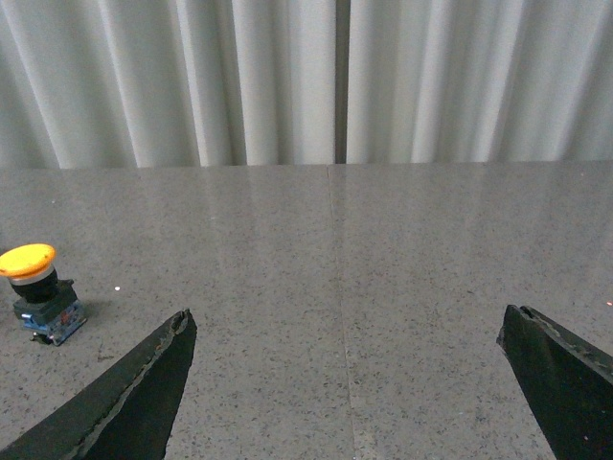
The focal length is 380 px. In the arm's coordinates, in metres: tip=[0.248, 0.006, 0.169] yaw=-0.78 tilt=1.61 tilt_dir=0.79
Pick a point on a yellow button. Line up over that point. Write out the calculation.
Yellow button: at (26, 261)
Spot straight below the gripper: below the picture
Gap right in the picture ≈ -0.215 m
Gap up in the picture ≈ 0.155 m
Picture right, in the arm's axes = (cos(yaw), sin(yaw)) = (cos(-0.78), sin(-0.78)) = (0.711, -0.703)
Picture up, in the arm's axes = (-sin(yaw), cos(yaw)) = (0.703, 0.711)
Move = gap right · picture right + gap up · picture up = -0.215 · (0.711, -0.703) + 0.155 · (0.703, 0.711) = (-0.044, 0.261) m
Target = tip + move = (0.248, 0.006) + (-0.044, 0.261) = (0.204, 0.267) m
Distance to move = √((-0.044)² + 0.261²) = 0.265 m
Lined up before moving (within 0.02 m)? 0.265 ≥ 0.02, so no
